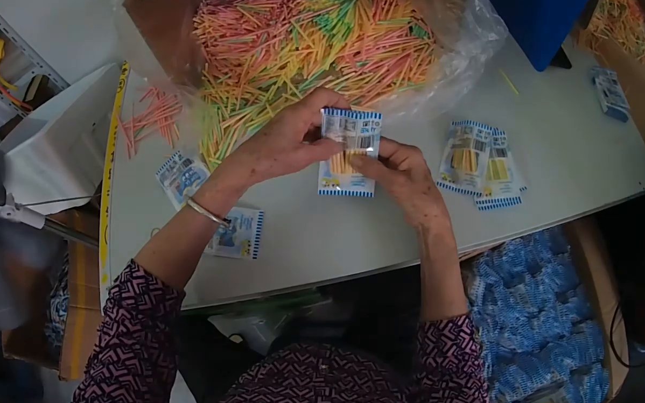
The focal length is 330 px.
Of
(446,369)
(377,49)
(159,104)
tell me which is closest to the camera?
(446,369)

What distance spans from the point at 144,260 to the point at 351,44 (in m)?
0.416

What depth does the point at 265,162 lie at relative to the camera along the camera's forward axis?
0.297m

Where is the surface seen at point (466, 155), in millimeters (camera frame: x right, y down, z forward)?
(193, -63, 412)

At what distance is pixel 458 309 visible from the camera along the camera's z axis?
324 mm

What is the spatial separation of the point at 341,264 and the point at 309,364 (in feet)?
0.470

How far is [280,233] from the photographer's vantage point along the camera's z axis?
16.56 inches

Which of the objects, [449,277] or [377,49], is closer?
[449,277]

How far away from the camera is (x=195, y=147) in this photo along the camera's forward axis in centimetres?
45.9

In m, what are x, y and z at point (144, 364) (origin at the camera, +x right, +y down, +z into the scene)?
(-0.161, 0.145, 0.240)

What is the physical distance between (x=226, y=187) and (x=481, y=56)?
0.380 m

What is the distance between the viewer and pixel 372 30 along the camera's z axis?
464 mm

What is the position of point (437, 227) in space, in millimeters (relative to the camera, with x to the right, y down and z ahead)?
(120, 26, 329)

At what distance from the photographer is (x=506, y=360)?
447 mm

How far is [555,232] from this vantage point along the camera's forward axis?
1.703 feet

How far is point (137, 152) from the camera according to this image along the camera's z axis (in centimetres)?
49.6

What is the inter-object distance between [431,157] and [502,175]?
0.101 metres

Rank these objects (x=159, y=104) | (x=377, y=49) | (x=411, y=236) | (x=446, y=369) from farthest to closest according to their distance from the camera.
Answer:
(x=159, y=104)
(x=377, y=49)
(x=411, y=236)
(x=446, y=369)

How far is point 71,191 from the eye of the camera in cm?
64.8

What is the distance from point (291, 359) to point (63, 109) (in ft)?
2.567

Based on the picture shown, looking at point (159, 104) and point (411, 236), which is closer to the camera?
point (411, 236)

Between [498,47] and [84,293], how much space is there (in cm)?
109.0
